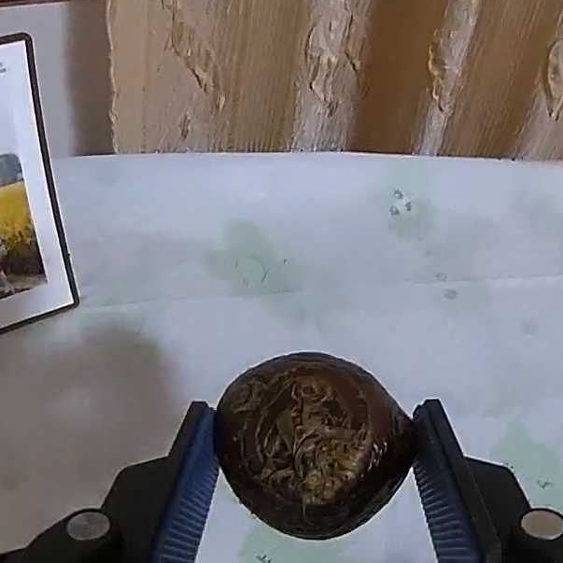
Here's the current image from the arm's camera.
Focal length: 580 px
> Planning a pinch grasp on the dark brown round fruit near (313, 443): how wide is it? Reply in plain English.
To grasp the dark brown round fruit near (313, 443), the gripper must open about 38 mm.
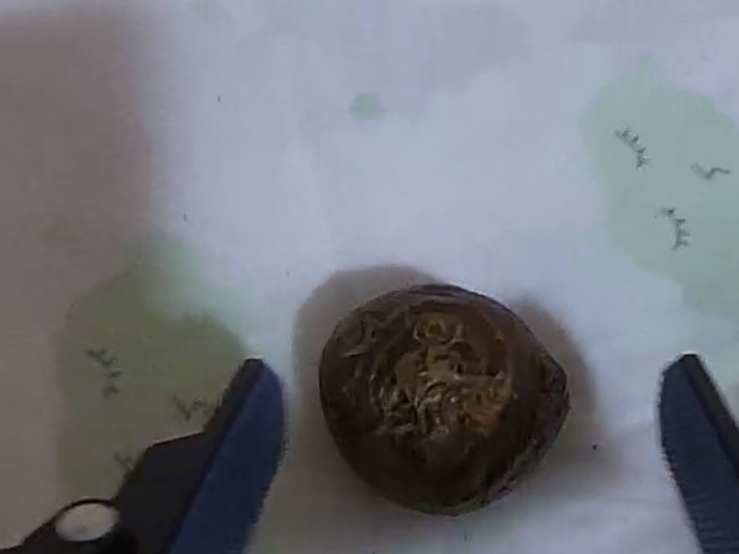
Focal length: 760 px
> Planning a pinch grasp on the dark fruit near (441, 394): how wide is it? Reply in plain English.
To grasp the dark fruit near (441, 394), the gripper must open about 40 mm.
